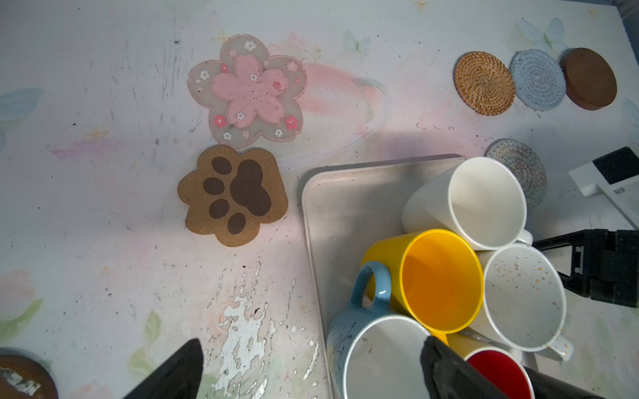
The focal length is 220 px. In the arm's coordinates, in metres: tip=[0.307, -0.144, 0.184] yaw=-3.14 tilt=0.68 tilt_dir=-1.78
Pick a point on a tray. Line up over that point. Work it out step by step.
Tray: at (353, 201)
Going straight down, the gripper lands at: (283, 293)
Gap right in the picture ≈ 0.090 m
Gap up in the picture ≈ 0.107 m
Picture right, in the arm's axes = (cos(yaw), sin(yaw)) = (cos(-3.14), sin(-3.14)) = (-1.000, -0.002)
Picture up, in the arm's axes = (-sin(yaw), cos(yaw)) = (0.002, -1.000)
Move = gap right × picture right + gap up × picture up = 0.090 × (-1.000, -0.002) + 0.107 × (0.002, -1.000) = (-0.090, -0.107) m
Target = tip + move = (0.307, -0.144) + (-0.090, -0.107) = (0.217, -0.251) m
Distance to move = √((-0.090)² + (-0.107)²) = 0.140 m
Lined up before moving (within 0.02 m)? 0.140 ≥ 0.02, so no
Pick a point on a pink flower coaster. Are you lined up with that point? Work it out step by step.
Pink flower coaster: at (249, 86)
Going straight down, the gripper lands at: (283, 293)
Gap right in the picture ≈ -0.051 m
Gap up in the picture ≈ 0.249 m
Picture right, in the arm's axes = (cos(yaw), sin(yaw)) = (cos(-3.14), sin(-3.14)) = (-1.000, -0.002)
Picture up, in the arm's axes = (-sin(yaw), cos(yaw)) = (0.002, -1.000)
Move = gap right × picture right + gap up × picture up = -0.051 × (-1.000, -0.002) + 0.249 × (0.002, -1.000) = (0.051, -0.249) m
Target = tip + move = (0.307, -0.144) + (0.051, -0.249) = (0.358, -0.393) m
Distance to move = √(0.051² + (-0.249)²) = 0.254 m
Lined up (within 0.02 m)? 0.254 ≥ 0.02, so no
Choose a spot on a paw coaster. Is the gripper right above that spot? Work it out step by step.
Paw coaster: at (234, 196)
Going straight down, the gripper lands at: (283, 293)
Gap right in the picture ≈ -0.062 m
Gap up in the picture ≈ 0.108 m
Picture right, in the arm's axes = (cos(yaw), sin(yaw)) = (cos(-3.14), sin(-3.14)) = (-1.000, -0.002)
Picture up, in the arm's axes = (-sin(yaw), cos(yaw)) = (0.002, -1.000)
Move = gap right × picture right + gap up × picture up = -0.062 × (-1.000, -0.002) + 0.108 × (0.002, -1.000) = (0.062, -0.108) m
Target = tip + move = (0.307, -0.144) + (0.062, -0.108) = (0.369, -0.252) m
Distance to move = √(0.062² + (-0.108)²) = 0.125 m
Lined up (within 0.02 m)? 0.125 ≥ 0.02, so no
